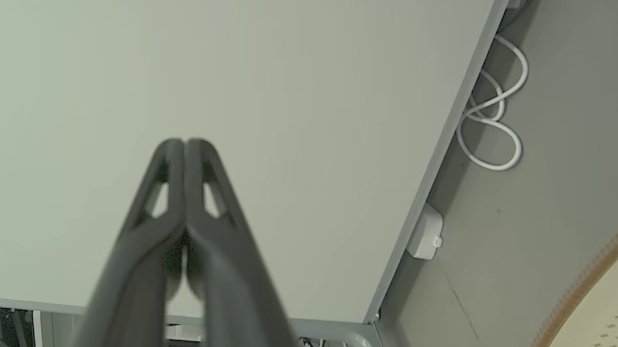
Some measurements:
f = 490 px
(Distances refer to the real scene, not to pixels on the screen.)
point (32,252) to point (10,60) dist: 38 cm
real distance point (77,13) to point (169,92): 18 cm
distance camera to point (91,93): 68 cm
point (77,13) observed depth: 61 cm
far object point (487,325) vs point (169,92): point (487,325)
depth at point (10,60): 63 cm
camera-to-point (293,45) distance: 71 cm
